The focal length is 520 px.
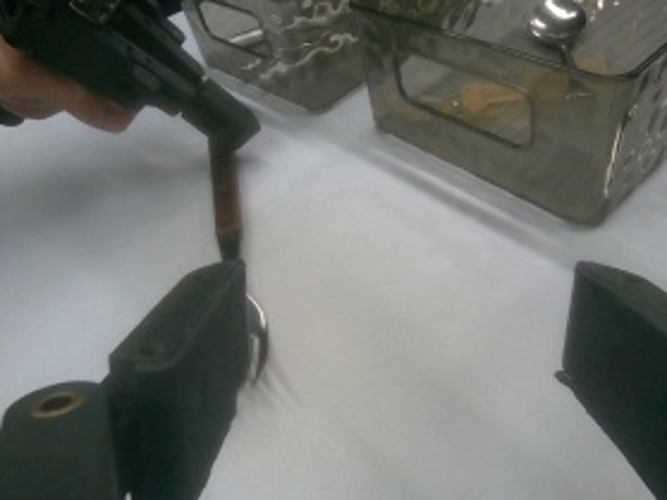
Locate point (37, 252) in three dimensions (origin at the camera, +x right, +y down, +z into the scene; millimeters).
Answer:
(-170, 2, 307)

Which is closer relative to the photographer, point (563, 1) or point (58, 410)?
point (58, 410)

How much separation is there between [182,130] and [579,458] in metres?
0.313

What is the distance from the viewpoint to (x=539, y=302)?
21.2 cm

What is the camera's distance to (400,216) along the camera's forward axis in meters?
0.265

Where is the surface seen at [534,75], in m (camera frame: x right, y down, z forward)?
(0.079, -0.069, 0.201)

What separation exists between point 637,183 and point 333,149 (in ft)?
0.545

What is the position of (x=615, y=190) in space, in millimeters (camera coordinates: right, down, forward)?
(123, -26, 221)

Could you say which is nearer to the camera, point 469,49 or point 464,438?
point 464,438

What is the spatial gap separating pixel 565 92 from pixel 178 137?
259mm

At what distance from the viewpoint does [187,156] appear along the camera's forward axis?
34.5cm

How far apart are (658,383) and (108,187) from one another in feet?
1.088

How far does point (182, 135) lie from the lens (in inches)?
14.34

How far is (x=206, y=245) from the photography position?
0.920 feet

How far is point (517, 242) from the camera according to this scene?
0.777 ft

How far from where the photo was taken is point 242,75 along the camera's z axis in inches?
15.37

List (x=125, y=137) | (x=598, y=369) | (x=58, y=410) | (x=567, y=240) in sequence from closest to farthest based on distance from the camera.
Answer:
(x=58, y=410)
(x=598, y=369)
(x=567, y=240)
(x=125, y=137)

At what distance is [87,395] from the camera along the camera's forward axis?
2.61 inches

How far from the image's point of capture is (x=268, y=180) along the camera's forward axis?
30.9 centimetres

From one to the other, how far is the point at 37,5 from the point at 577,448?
282 mm

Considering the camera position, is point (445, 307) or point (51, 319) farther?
point (51, 319)

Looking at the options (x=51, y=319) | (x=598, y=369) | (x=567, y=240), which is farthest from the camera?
(x=51, y=319)

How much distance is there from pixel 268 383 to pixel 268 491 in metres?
0.043
